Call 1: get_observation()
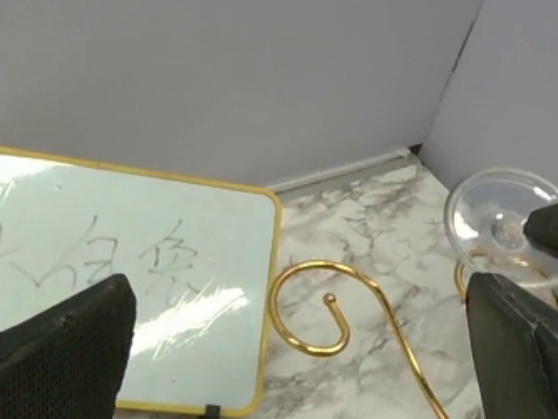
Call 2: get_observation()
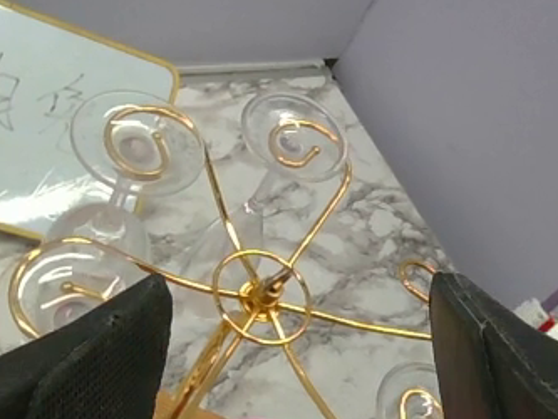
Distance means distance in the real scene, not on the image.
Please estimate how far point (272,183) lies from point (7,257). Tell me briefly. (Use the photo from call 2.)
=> About 33.2 centimetres.
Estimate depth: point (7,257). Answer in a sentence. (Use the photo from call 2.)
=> It's roughly 65.6 centimetres from the lens.
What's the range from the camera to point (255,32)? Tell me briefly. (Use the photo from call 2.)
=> Close to 94.5 centimetres.
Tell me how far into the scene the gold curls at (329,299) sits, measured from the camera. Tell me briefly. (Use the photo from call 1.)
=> Close to 73.2 centimetres.
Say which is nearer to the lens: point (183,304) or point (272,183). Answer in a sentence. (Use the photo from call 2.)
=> Point (183,304) is nearer.
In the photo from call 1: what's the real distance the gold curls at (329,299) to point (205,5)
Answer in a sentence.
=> The distance is about 33.5 centimetres.
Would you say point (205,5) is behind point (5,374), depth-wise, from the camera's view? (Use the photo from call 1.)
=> Yes
